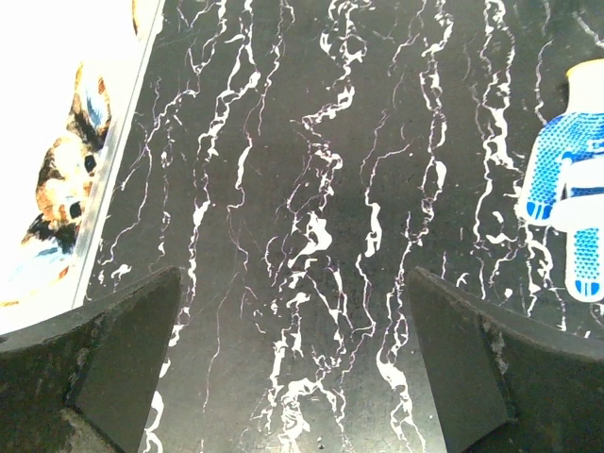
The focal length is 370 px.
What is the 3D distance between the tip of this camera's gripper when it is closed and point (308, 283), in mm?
203

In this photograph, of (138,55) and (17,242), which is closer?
(17,242)

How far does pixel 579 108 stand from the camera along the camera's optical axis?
0.334 meters

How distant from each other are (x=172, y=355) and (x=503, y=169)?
36.0 centimetres

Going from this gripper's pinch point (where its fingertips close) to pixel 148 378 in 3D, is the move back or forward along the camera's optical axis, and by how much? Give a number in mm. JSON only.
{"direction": "back", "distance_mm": 30}

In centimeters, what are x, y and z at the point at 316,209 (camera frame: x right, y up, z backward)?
(2.1, 2.0, -36.5)

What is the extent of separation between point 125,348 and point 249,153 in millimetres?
311

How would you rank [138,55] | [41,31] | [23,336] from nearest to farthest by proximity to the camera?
[23,336] < [41,31] < [138,55]

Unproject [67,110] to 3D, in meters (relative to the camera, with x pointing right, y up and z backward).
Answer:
(-0.263, 0.138, -0.423)

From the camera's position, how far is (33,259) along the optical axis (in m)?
0.401

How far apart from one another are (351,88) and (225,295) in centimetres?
25.1

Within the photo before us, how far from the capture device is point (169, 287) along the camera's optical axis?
5.44 inches

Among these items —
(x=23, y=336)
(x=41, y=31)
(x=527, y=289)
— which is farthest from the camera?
(x=41, y=31)

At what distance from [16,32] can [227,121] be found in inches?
8.47

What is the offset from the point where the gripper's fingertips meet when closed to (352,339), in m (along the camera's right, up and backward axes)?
(0.052, -0.079, -0.180)

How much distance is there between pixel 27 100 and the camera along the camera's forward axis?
37.3cm

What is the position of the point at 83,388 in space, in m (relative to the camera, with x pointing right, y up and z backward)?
(-0.048, -0.036, -0.083)

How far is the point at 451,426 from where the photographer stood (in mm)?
108

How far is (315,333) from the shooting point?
337 mm

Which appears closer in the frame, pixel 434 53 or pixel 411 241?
pixel 411 241

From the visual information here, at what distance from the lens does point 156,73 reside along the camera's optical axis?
44.3 cm

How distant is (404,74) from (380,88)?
2.9cm

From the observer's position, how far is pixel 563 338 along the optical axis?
78 millimetres

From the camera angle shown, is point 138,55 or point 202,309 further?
point 138,55

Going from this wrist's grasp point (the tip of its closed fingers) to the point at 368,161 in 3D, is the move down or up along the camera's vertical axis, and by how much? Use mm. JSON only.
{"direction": "up", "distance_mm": 86}

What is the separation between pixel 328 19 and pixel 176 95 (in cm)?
19.5

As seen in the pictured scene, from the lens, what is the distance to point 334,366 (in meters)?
0.327
